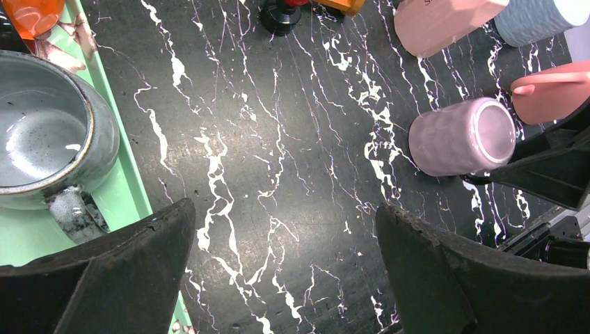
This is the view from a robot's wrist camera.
<question>Tell me how far the end effector's fingertips are from the green tray @ (33, 238).
[1] 21.3 cm
[2] 36.1 cm
[3] 61.2 cm</question>
<answer>1</answer>
<question>How far to the left or right of where the gripper is pointing is the orange mug @ (33, 14)?
[1] right: 18.6 cm
[2] left: 18.6 cm</question>
<answer>2</answer>
<question>how far is the orange mug @ (33, 14) in front of gripper along the direction its pointing
[1] 14.6 cm
[2] 23.9 cm</question>
<answer>1</answer>
